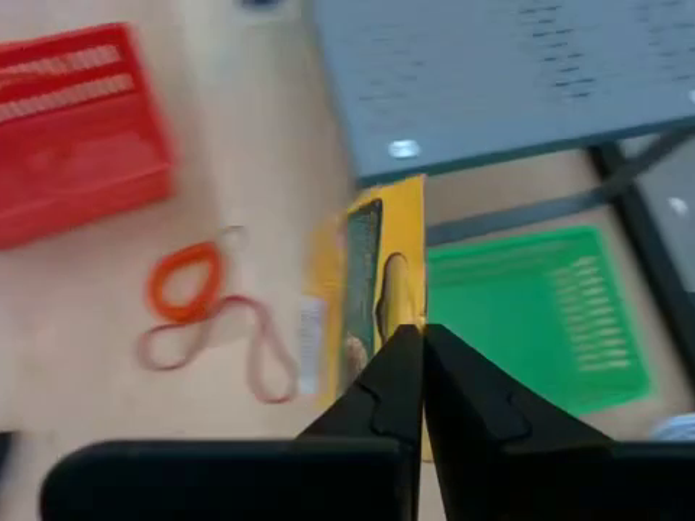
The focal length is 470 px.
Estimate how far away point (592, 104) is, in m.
0.242
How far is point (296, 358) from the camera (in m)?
0.319
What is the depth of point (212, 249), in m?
0.332
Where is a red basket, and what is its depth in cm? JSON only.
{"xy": [41, 151], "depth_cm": 33.4}
